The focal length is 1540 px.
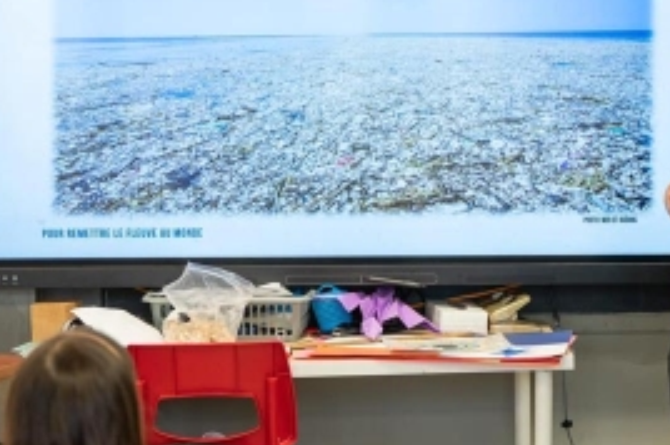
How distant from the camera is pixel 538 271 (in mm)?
4055

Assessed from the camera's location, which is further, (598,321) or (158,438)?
(598,321)

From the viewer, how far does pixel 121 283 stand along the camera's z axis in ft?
13.4

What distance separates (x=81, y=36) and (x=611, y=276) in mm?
1527

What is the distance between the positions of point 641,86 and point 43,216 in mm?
1610

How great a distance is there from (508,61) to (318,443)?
1182 millimetres

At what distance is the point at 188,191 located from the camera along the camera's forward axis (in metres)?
4.08

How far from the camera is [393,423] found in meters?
4.31

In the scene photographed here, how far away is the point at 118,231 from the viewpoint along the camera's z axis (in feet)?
13.4

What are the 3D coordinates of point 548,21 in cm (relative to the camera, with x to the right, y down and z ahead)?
(57, -54, 406)

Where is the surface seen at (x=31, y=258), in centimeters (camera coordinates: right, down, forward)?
(-79, 9, 411)

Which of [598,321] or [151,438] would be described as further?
[598,321]

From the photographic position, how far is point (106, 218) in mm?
4097

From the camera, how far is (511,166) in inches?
160

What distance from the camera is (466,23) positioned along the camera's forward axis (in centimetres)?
407

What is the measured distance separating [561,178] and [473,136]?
0.26 meters

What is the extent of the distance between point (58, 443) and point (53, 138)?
84.1 inches

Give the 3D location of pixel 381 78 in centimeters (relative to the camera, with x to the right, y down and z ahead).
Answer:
(12, -38, 407)

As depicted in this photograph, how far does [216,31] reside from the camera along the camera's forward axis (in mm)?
4065

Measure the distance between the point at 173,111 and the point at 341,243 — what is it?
0.56 meters
